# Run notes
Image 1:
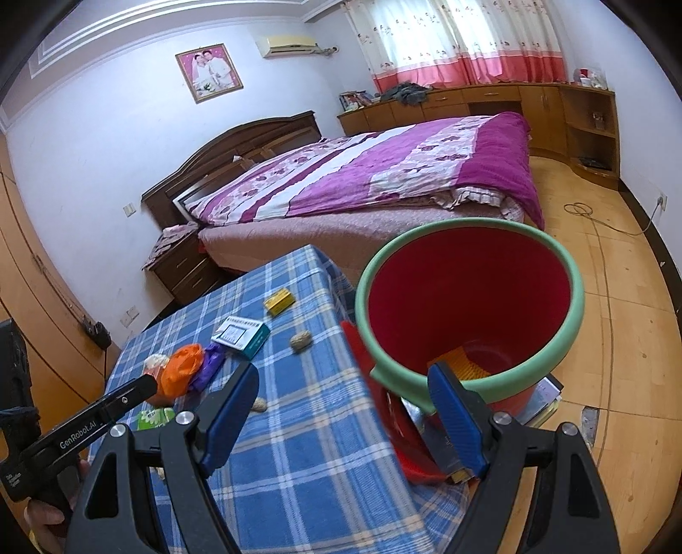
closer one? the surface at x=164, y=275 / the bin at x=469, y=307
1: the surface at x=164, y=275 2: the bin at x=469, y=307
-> 2
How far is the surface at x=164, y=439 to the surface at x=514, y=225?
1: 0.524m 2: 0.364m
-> 2
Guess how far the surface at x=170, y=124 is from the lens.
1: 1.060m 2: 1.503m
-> 2
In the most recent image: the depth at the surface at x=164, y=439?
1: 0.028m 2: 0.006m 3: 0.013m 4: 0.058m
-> 4
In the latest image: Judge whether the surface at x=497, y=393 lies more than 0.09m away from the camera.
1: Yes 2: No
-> 1
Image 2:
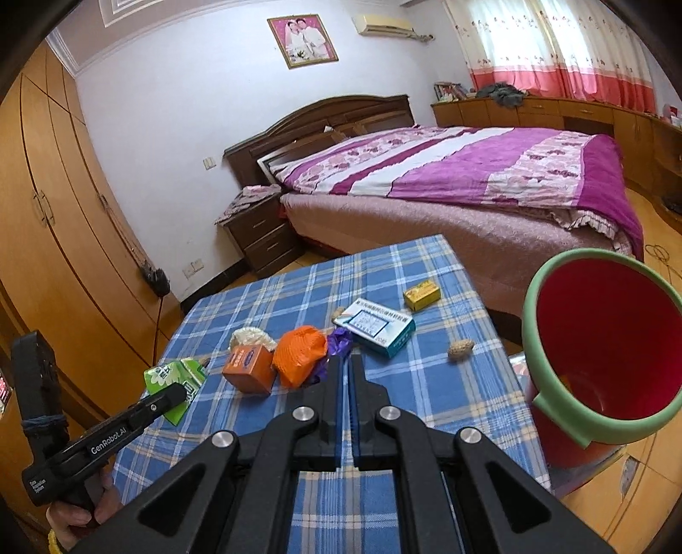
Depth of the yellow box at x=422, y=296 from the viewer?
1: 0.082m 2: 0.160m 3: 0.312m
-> 3
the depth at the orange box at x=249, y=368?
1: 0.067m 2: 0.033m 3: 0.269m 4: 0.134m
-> 3
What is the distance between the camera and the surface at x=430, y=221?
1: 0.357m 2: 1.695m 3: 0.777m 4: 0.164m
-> 3
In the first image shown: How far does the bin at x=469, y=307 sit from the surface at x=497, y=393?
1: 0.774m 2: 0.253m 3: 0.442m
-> 2
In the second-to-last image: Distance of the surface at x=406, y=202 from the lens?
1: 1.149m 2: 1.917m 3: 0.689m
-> 3
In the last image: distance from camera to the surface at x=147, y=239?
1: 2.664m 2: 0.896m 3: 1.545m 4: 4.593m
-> 3
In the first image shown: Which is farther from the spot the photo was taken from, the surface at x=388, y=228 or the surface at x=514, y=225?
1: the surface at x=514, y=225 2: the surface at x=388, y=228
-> 2
